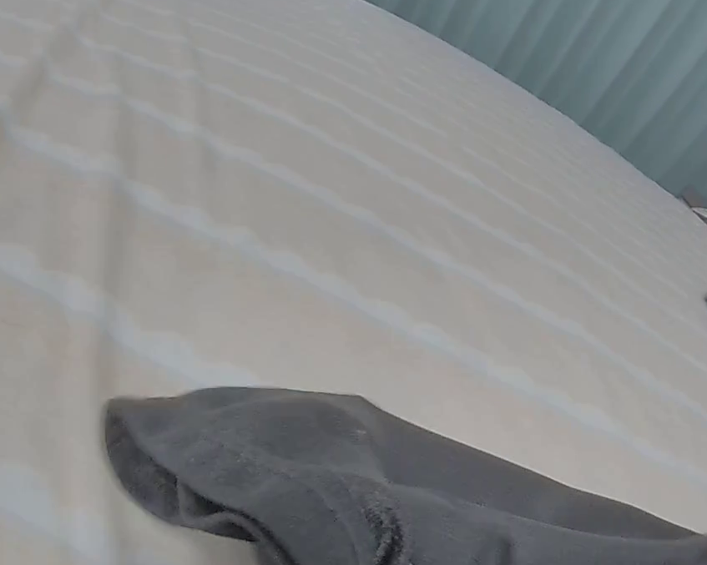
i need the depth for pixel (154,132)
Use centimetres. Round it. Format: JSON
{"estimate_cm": 26}
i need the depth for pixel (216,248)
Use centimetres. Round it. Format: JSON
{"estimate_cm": 21}
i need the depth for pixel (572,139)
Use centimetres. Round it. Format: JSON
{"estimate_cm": 89}
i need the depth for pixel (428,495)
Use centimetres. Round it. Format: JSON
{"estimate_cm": 14}
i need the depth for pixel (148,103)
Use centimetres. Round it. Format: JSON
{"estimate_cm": 28}
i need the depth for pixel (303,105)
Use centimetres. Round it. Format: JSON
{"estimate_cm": 37}
